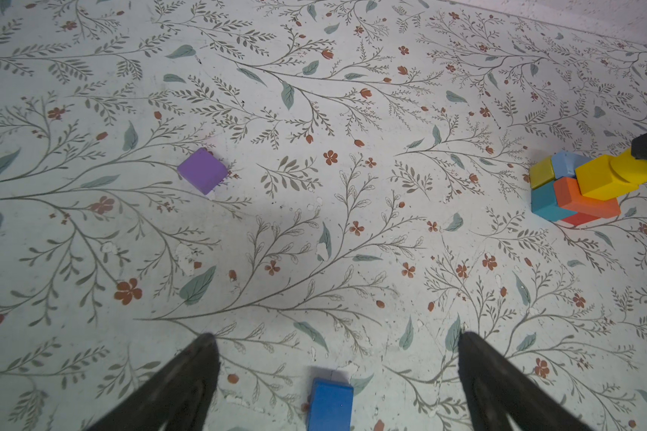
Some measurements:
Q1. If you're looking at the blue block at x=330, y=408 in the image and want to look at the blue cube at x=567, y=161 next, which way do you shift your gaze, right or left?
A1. Right.

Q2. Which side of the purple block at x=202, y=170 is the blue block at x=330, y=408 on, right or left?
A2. Right.

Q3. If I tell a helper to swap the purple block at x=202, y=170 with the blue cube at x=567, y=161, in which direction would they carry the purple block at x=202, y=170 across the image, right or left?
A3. Right.

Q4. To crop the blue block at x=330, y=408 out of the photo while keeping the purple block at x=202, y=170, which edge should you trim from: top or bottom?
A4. Bottom.

